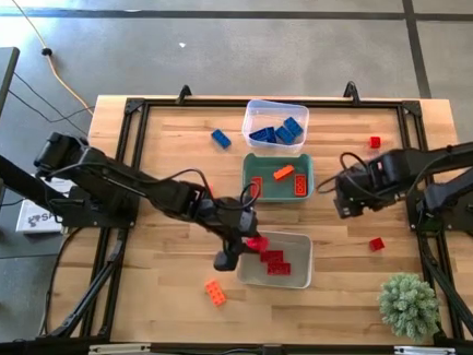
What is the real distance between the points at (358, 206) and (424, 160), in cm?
21.4
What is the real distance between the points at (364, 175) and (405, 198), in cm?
18.7
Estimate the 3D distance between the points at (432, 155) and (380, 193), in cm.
11.9
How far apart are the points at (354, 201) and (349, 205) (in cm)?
2.1
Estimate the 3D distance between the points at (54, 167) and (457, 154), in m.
0.763
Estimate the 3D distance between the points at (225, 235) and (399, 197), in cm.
41.6
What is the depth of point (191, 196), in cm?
74.1
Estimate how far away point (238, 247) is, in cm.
80.2
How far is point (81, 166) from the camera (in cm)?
64.8
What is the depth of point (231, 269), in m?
0.767
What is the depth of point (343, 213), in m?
0.799
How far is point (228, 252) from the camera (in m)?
0.778
